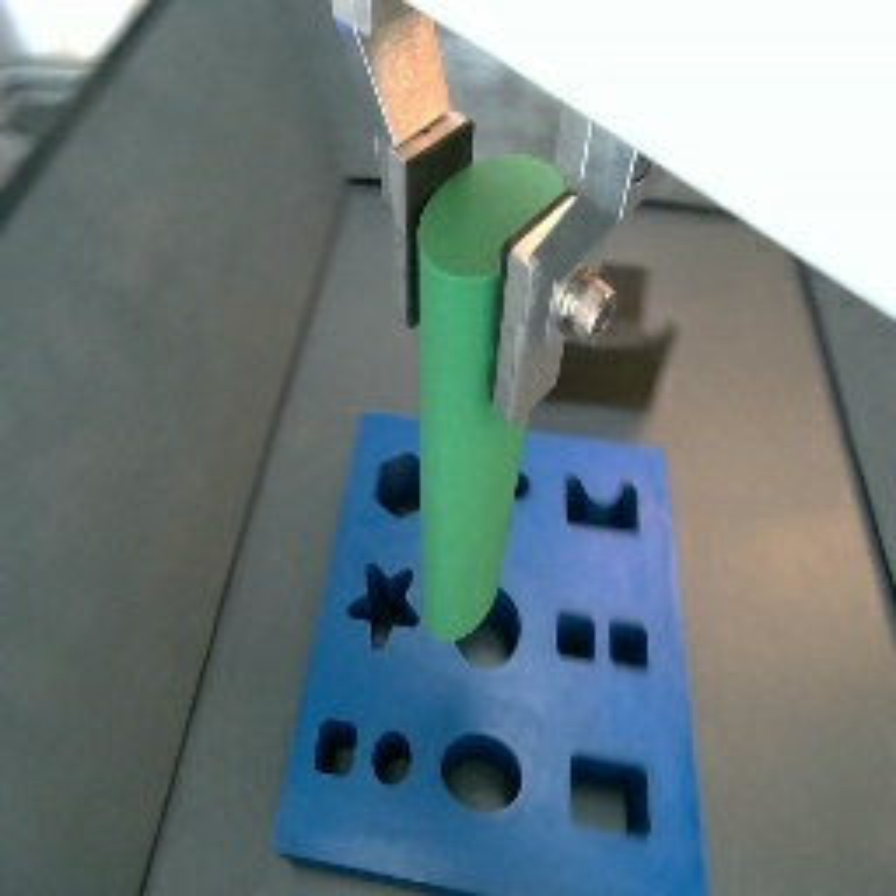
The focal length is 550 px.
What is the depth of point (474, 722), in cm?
31.9
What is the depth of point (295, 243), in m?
0.548
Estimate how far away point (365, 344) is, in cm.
52.5
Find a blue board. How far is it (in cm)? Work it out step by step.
Pixel: (547, 754)
Endpoints: (315, 642), (684, 684)
Apparent span = √((684 − 315)² + (684 − 642)²) = 371 px
Actual span ≈ 22.5 cm
Distance = focal length × actual span ÷ apparent span = 550 × 22.5 ÷ 371 = 33.4 cm
